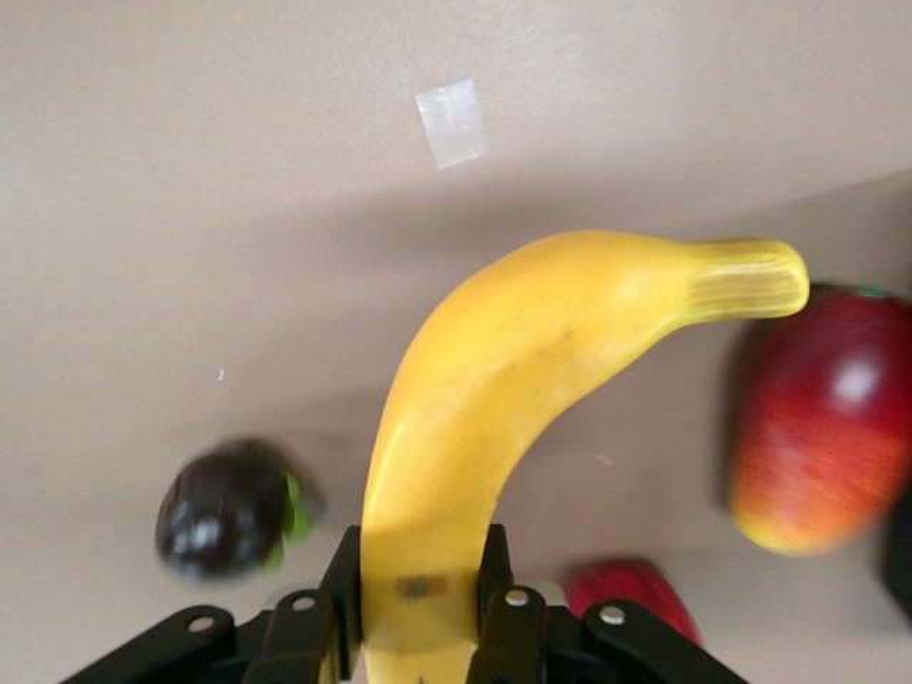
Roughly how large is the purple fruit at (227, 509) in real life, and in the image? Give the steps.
Physical size ≈ 6.4 cm
Endpoints: (186, 466), (278, 563)
Size in the image = √((278 - 186)² + (563 - 466)²) = 134 px
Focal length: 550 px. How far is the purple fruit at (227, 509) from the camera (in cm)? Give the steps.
Distance = focal length × physical size / size in the image = 550 × 6.4 / 134 = 26.3 cm
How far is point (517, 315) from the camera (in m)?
0.126
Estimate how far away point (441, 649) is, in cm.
13.6
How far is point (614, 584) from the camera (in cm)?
27.6
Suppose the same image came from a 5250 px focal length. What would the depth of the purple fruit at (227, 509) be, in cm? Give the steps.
Distance = focal length × physical size / size in the image = 5250 × 6.4 / 134 = 250.7 cm
